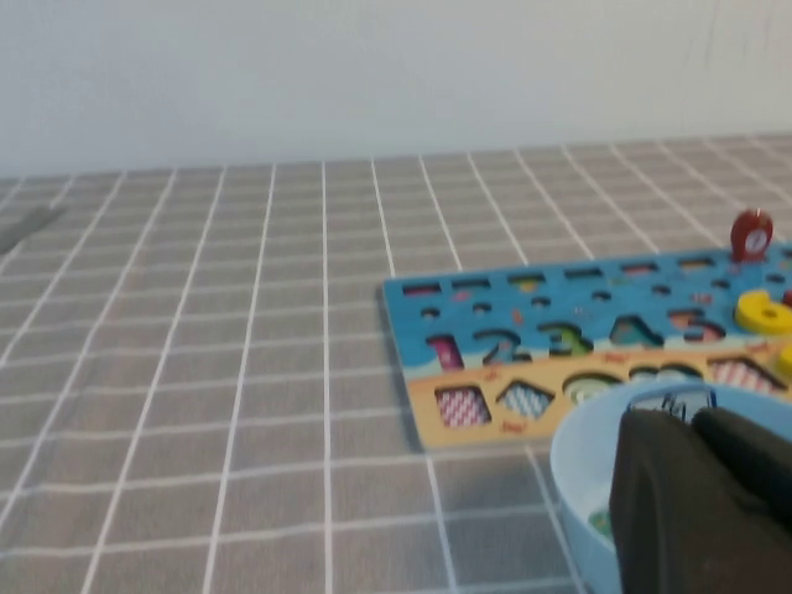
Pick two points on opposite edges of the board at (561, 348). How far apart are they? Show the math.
Real span ≈ 20.0 cm
Opposite edges: (401, 365), (747, 329)
Apparent span = √((747 - 401)² + (365 - 329)²) = 348 px
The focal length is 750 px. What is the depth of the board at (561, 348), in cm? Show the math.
Distance = focal length × real span / apparent span = 750 × 20.0 / 348 = 43.1 cm
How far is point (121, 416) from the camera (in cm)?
39.8
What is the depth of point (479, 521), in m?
0.319
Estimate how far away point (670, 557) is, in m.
0.071
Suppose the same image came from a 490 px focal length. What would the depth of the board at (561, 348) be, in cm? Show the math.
Distance = focal length × real span / apparent span = 490 × 20.0 / 348 = 28.2 cm
